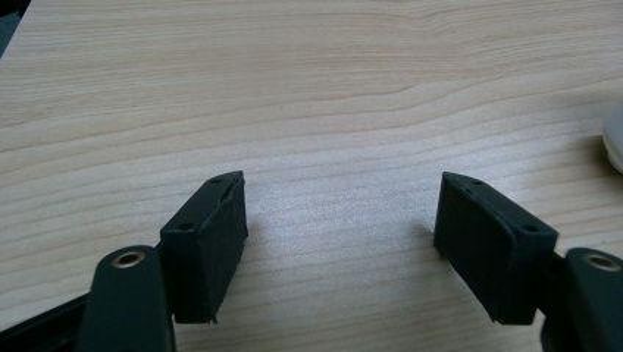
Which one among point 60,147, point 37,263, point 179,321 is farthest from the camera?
point 60,147

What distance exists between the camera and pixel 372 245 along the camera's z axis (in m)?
0.107

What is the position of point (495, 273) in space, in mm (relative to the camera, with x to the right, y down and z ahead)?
(37, 20, 64)

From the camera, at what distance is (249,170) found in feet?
0.399

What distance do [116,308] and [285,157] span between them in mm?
81

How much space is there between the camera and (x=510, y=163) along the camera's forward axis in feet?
0.403

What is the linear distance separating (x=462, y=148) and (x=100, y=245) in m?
0.137

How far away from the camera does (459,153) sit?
0.411 ft

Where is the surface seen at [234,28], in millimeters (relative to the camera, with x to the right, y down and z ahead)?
(-39, -76, 162)

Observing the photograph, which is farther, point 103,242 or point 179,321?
point 103,242

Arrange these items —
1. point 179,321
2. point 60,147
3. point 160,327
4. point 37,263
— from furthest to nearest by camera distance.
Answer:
point 60,147, point 37,263, point 179,321, point 160,327

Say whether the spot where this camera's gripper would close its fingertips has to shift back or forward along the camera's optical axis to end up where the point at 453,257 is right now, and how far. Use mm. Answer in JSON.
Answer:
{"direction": "back", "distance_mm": 23}

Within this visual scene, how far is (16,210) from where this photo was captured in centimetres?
11.4

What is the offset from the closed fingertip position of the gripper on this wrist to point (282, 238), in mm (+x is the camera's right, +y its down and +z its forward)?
(-19, 14, -5)

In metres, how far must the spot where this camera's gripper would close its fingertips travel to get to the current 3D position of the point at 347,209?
0.005

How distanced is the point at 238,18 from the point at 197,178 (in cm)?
9.5

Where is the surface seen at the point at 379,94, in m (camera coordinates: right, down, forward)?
(0.030, -0.036, 0.140)

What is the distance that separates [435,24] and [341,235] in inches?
4.94

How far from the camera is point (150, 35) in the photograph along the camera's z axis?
0.159 meters

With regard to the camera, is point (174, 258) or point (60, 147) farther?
point (60, 147)

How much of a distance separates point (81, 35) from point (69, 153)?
7.4 cm

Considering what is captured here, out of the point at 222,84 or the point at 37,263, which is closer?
the point at 37,263

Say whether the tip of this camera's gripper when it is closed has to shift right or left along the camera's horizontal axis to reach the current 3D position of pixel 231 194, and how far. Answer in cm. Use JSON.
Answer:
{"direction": "left", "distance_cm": 3.0}

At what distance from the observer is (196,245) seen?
2.55 inches

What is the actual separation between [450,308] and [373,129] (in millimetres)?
71

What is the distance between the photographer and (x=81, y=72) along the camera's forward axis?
147 mm

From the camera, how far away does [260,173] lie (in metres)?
0.121
